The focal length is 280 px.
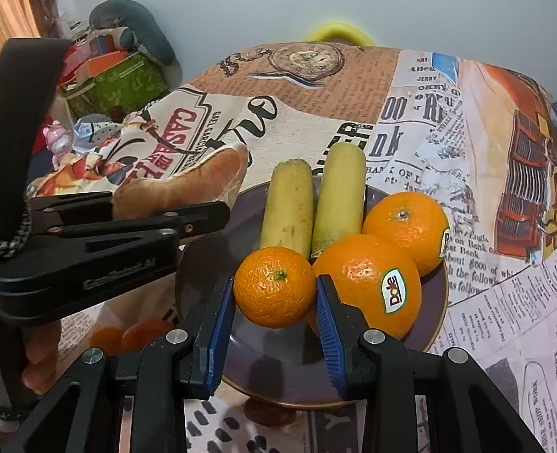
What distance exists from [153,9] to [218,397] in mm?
1686

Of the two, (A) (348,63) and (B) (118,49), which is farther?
(B) (118,49)

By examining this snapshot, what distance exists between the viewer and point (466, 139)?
26.2 cm

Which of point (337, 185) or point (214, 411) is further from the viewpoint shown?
point (337, 185)

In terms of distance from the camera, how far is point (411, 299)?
5.14 inches

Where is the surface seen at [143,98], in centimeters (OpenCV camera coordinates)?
(-73.3, -68.6, 129.9)

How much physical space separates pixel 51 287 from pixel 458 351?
12.9 centimetres

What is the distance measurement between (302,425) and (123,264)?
13.3 cm

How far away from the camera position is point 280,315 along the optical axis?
10.3 centimetres

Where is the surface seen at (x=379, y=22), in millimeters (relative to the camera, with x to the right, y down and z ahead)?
(422, -830, 887)

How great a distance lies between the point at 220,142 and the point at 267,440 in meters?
0.307

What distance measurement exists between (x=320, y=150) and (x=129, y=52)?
144.9cm

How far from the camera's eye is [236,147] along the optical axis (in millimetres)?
188

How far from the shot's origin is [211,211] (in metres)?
0.164

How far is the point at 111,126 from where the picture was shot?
0.598 m

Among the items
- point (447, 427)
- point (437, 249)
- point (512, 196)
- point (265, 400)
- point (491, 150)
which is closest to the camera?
point (447, 427)

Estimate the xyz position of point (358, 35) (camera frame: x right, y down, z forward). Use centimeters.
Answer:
(33.7, -78.5, 94.5)

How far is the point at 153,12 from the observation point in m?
1.090

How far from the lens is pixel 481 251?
18.9 cm

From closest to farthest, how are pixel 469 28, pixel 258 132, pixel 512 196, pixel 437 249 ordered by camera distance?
pixel 437 249
pixel 512 196
pixel 258 132
pixel 469 28

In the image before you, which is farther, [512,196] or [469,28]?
[469,28]

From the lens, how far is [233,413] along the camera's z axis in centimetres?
14.7

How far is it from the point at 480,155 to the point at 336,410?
11.03 inches
